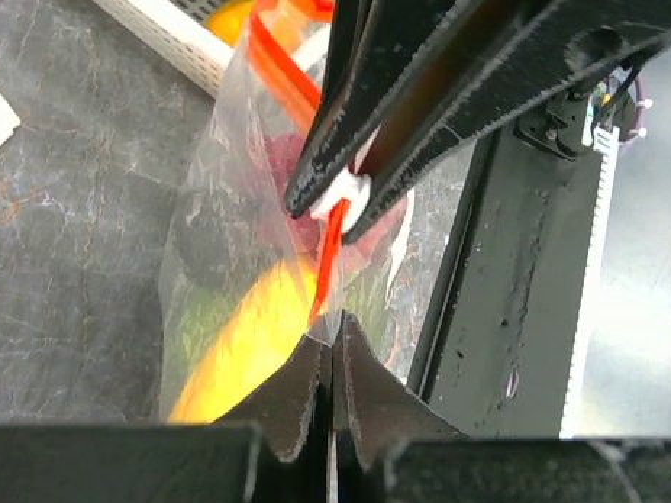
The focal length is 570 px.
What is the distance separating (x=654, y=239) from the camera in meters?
0.55

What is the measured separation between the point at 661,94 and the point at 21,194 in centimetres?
64.3

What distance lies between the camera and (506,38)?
99 mm

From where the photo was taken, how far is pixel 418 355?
433 millimetres

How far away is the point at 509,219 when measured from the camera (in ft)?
1.64

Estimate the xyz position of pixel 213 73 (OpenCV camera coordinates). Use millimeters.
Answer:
(-80, -117, 375)

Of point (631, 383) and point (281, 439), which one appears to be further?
point (631, 383)

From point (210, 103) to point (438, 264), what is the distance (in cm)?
22.1

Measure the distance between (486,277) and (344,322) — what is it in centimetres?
35.6

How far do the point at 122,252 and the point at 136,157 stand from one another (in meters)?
0.07

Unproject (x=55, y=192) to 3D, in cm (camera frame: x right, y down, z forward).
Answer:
(-18.9, -4.0, 38.4)

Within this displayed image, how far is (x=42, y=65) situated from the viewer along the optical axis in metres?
0.41

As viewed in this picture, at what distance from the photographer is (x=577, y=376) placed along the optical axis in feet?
1.53

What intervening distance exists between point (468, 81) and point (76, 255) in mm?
334

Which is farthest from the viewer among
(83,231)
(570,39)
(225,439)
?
(83,231)

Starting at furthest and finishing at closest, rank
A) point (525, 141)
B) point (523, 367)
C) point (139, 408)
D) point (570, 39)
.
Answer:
point (525, 141) > point (523, 367) > point (139, 408) > point (570, 39)

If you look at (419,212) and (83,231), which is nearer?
(83,231)

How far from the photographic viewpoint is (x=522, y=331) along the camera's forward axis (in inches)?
18.28

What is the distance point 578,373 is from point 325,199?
15.97 inches

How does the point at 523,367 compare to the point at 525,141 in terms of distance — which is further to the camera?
the point at 525,141

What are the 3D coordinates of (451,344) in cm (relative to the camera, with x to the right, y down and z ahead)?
(9.0, 7.2, 44.2)

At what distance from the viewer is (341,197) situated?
136mm

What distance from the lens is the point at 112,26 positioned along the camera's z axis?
0.44 metres
